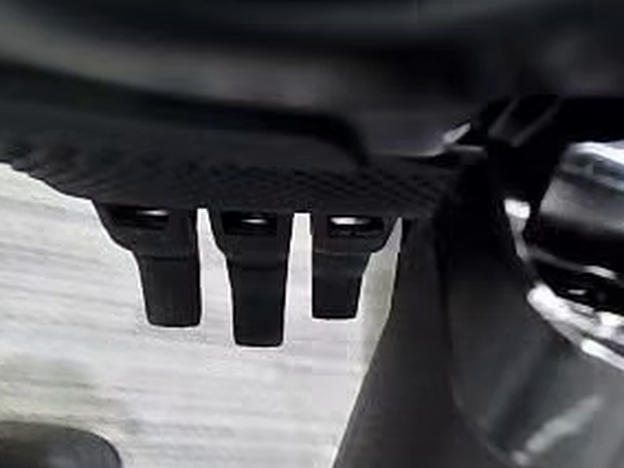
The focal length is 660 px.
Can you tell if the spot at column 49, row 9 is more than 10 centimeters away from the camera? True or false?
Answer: False
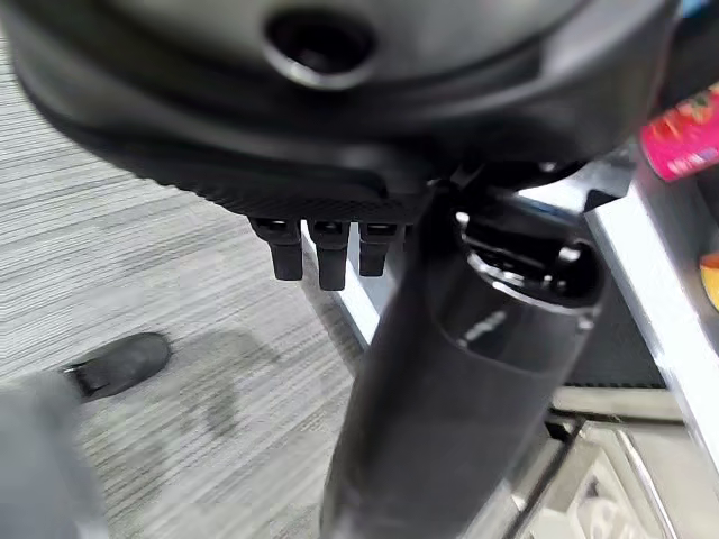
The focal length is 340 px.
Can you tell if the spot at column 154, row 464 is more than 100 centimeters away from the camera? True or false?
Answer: False
